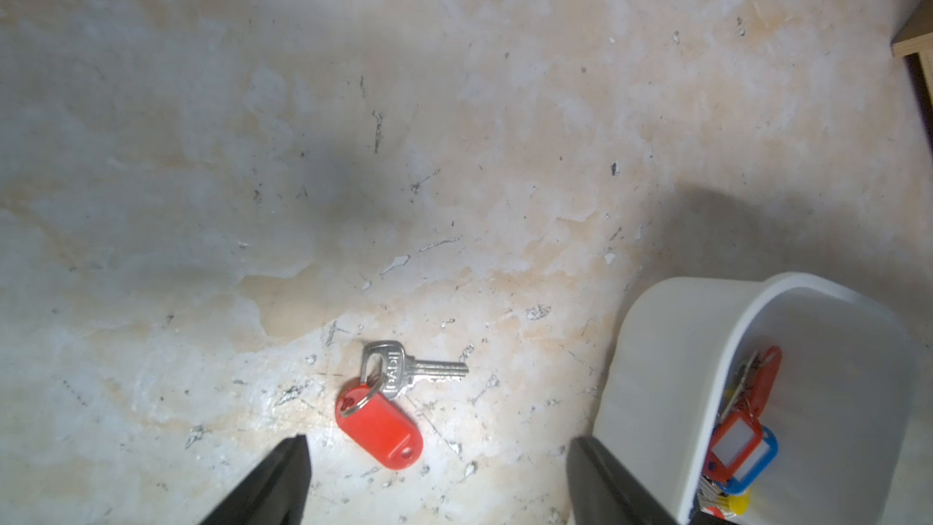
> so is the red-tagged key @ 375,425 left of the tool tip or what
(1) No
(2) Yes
2
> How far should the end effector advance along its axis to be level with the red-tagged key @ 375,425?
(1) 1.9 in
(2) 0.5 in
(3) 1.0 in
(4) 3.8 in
1
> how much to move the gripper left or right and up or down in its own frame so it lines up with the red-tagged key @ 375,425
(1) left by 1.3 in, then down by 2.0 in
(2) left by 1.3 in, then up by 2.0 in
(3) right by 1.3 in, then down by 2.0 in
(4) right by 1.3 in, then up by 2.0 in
1
